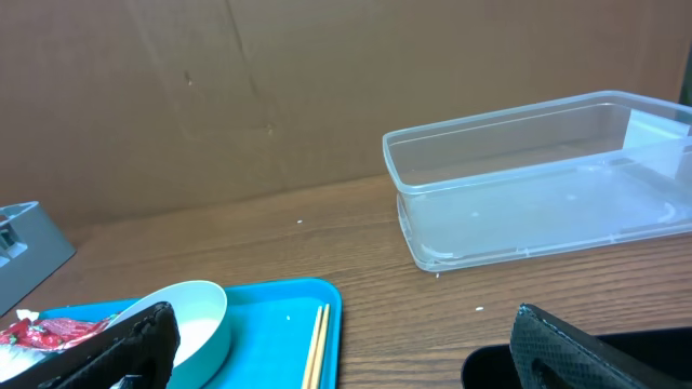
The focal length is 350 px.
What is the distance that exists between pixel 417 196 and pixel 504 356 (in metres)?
0.15

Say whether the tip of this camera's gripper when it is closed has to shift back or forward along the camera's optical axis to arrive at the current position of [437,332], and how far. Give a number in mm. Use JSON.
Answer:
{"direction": "forward", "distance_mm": 211}

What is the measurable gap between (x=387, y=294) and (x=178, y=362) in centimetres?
19.8

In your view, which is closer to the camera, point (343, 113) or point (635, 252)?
point (635, 252)

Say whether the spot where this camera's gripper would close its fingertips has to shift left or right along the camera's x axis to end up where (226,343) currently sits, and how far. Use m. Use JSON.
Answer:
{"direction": "left", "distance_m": 0.107}

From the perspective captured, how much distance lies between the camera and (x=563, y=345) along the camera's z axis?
7.3 centimetres

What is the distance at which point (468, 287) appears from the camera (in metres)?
0.34

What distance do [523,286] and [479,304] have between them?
47mm

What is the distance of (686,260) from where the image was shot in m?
0.32

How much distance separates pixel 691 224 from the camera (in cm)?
34.6

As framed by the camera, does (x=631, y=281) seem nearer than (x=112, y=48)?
Yes

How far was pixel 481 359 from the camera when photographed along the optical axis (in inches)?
9.01

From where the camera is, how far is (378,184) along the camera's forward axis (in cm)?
60.2

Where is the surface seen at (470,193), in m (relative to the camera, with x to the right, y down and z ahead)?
(0.119, 0.001, 0.326)

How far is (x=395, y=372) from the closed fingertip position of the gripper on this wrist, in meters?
0.22

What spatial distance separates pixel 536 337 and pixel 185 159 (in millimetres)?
649

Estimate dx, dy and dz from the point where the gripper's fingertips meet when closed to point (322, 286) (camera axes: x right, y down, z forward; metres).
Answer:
(-0.021, 0.064, 0.274)

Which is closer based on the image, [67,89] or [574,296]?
[574,296]

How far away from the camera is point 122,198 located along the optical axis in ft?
2.23

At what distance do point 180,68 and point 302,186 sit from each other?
279 millimetres

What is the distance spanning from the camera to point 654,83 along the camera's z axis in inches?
21.37

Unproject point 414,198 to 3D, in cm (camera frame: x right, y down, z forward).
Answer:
(6.8, 0.5, 33.2)

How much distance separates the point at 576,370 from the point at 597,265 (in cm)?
33.3

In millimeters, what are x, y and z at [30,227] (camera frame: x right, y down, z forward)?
(-487, 54, 543)

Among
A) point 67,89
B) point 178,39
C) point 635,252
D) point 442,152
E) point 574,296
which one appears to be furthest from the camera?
point 67,89

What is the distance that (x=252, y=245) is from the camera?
503 millimetres

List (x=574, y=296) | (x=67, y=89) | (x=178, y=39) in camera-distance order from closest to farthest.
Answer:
(x=574, y=296) < (x=178, y=39) < (x=67, y=89)
